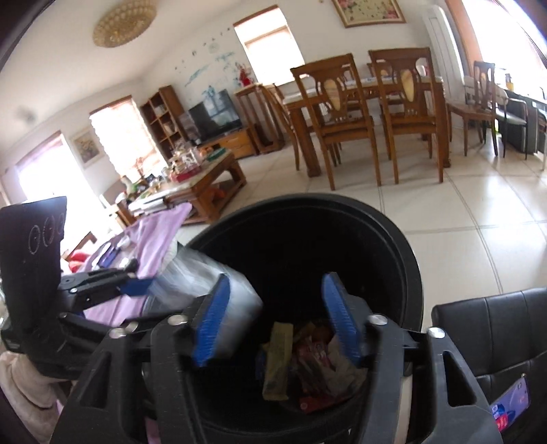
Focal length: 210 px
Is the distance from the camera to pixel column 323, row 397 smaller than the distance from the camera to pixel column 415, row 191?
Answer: yes
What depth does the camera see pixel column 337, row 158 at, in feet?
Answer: 6.7 ft
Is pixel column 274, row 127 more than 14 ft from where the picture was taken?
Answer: no
